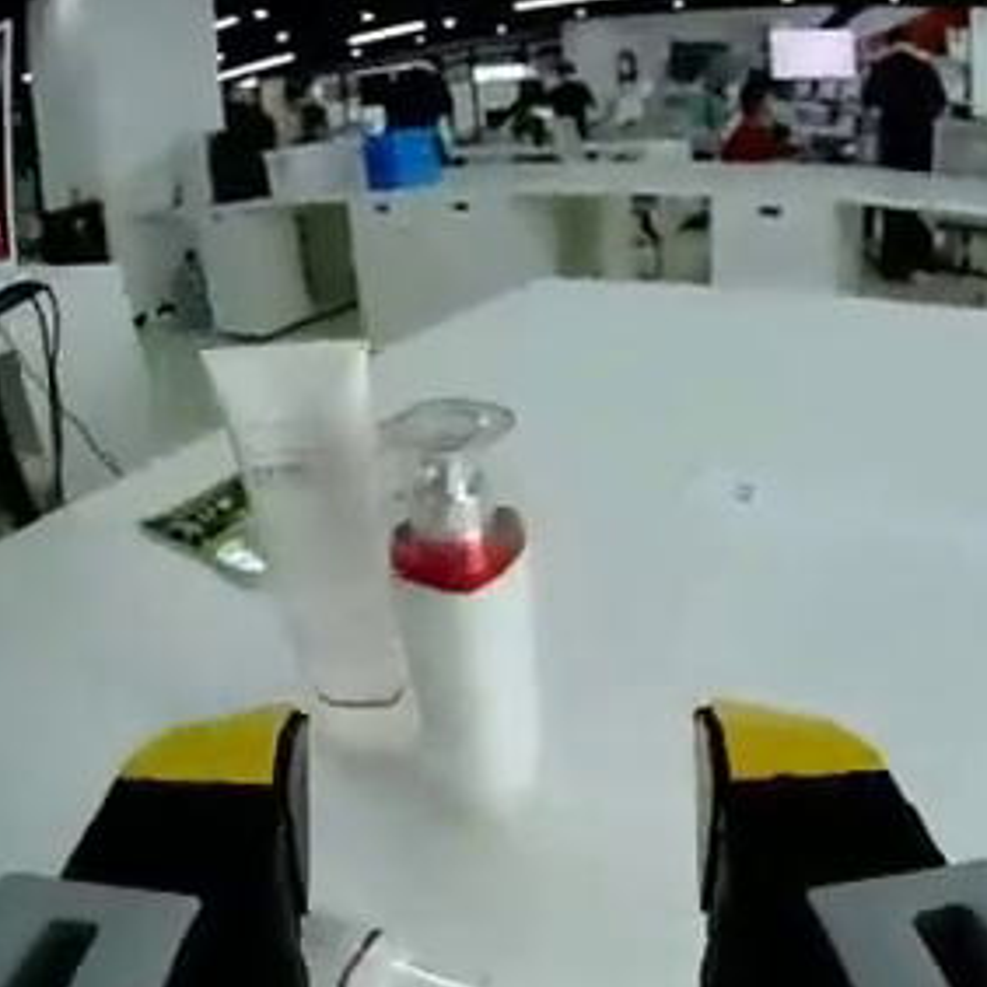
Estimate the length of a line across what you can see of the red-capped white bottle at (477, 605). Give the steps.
Physical size ≈ 4.3 cm
Endpoints: (400, 612), (529, 601)
Size in the image = √((529 − 400)² + (612 − 601)²) = 129 px
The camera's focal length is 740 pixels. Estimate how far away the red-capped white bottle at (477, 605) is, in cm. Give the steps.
Depth = focal length × physical size ÷ size in the image = 740 × 4.3 ÷ 129 = 24.7 cm
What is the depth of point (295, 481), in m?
0.25
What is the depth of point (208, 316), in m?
4.11
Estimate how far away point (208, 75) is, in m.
4.34
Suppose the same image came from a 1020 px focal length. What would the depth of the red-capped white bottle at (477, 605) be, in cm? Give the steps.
Depth = focal length × physical size ÷ size in the image = 1020 × 4.3 ÷ 129 = 34.0 cm
